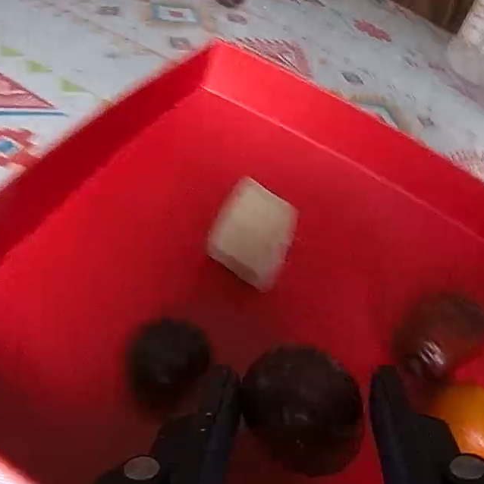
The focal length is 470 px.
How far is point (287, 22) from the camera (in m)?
0.400
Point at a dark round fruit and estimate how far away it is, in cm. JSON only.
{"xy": [300, 403], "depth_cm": 10.9}
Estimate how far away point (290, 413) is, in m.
0.108
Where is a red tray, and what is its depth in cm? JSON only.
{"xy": [18, 315], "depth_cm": 13.6}
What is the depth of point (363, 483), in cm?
14.6
